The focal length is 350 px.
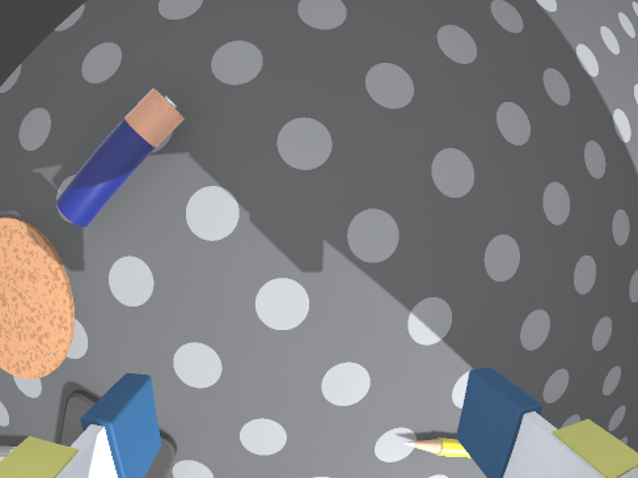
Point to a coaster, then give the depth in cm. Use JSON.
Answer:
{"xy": [18, 297], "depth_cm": 13.8}

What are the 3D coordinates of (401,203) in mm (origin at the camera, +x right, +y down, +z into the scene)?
(40, -17, 162)

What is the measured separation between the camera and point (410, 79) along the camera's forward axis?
0.160 metres

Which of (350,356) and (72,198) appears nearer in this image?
(72,198)

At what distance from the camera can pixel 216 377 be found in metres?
0.156

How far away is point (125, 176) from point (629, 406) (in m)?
0.415

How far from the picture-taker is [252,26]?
15.0cm

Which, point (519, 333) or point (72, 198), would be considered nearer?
point (72, 198)

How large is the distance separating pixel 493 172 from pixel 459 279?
6.0cm

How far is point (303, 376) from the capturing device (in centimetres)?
16.1

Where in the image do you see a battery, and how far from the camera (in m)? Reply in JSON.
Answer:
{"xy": [118, 157], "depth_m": 0.128}

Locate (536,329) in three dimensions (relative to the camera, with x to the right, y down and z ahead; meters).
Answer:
(0.133, 0.051, 0.176)

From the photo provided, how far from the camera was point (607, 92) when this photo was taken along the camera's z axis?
17.7 cm

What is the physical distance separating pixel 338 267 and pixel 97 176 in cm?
11.7

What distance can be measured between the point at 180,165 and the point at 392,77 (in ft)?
0.369

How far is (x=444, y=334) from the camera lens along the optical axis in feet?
0.552

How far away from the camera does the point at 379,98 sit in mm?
159

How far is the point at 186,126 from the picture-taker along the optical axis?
0.490ft
